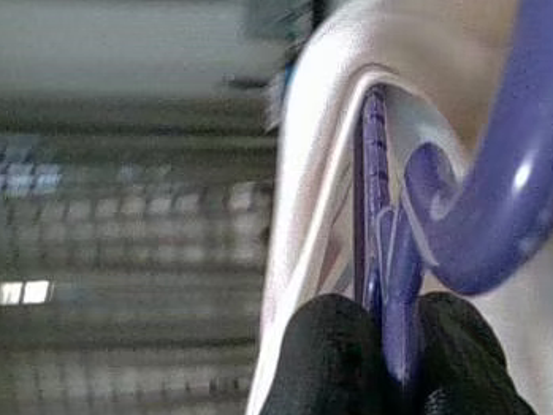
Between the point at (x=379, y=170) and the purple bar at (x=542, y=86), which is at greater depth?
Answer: the point at (x=379, y=170)
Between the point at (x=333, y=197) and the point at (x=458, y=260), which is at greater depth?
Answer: the point at (x=333, y=197)
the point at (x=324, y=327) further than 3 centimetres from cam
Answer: Yes
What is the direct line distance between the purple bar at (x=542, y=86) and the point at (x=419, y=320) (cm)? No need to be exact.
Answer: About 3 centimetres apart.
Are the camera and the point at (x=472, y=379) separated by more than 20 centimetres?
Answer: No
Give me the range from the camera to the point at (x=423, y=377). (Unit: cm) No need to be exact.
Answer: Roughly 7 centimetres from the viewpoint.
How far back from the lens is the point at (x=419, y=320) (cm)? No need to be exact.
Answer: 8 centimetres from the camera.
